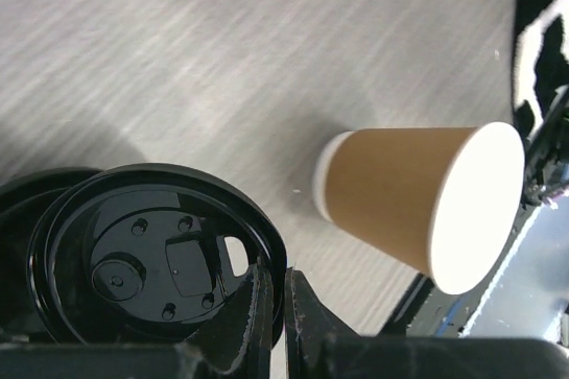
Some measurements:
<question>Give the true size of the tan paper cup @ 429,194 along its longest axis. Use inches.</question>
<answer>4.3 inches</answer>
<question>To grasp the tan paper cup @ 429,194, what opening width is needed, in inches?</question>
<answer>2.9 inches</answer>
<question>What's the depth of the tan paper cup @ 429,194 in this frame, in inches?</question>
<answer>7.1 inches</answer>
